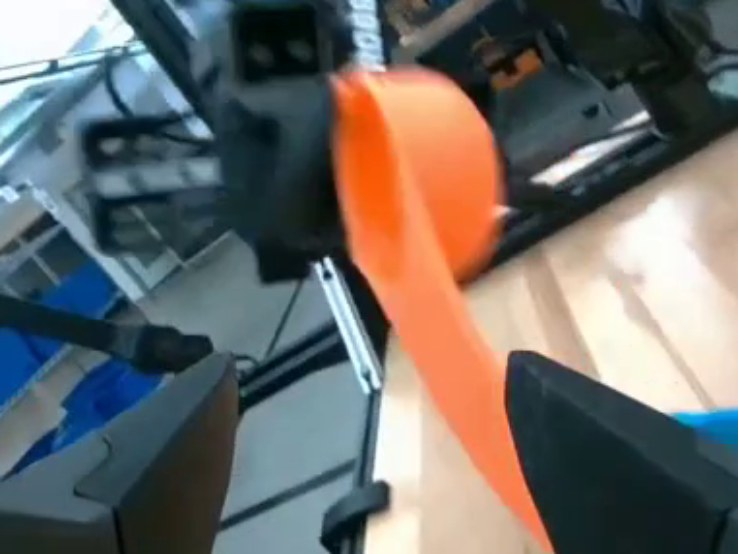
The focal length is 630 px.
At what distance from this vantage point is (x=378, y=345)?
66.8cm

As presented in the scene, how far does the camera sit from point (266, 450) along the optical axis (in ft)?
8.505

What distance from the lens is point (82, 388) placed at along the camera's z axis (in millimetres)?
3434

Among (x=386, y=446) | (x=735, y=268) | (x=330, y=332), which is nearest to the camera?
(x=735, y=268)

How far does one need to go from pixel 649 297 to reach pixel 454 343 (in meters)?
0.347

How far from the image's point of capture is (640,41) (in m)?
0.555

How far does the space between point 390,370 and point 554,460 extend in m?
0.524

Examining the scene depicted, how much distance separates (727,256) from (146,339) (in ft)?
1.868

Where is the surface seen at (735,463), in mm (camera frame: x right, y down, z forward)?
(38, 20, 70)

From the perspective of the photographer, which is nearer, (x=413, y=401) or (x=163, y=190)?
(x=163, y=190)

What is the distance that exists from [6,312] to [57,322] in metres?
0.054

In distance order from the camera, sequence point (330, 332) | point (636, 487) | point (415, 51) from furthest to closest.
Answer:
1. point (415, 51)
2. point (330, 332)
3. point (636, 487)

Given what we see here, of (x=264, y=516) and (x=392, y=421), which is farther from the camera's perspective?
(x=264, y=516)

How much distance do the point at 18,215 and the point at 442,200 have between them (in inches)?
167.19

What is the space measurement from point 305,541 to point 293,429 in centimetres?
72.1

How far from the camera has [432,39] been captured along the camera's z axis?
2781 millimetres

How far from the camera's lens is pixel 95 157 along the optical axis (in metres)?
0.253

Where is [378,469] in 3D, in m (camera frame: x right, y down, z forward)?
(0.006, 0.149, 0.489)

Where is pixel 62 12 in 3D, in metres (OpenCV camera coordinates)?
(-2.013, -1.740, 3.908)

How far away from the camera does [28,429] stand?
10.450 feet

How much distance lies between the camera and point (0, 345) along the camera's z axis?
3009mm

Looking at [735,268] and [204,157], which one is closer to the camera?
[204,157]

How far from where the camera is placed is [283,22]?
0.934 ft
